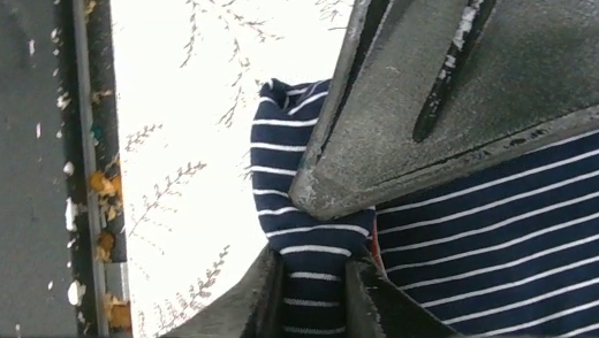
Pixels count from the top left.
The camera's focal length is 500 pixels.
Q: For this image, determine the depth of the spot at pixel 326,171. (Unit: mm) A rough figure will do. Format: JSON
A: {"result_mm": 122}
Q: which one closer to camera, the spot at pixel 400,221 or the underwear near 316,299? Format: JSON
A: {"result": "underwear near 316,299"}
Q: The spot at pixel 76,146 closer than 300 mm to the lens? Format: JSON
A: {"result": true}
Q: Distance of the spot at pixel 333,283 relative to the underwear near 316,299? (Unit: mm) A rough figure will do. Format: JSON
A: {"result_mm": 6}
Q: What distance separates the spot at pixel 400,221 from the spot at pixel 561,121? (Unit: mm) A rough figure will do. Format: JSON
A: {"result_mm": 70}
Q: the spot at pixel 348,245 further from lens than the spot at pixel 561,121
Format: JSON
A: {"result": true}
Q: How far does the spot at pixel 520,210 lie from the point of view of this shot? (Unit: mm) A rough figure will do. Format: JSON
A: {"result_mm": 155}
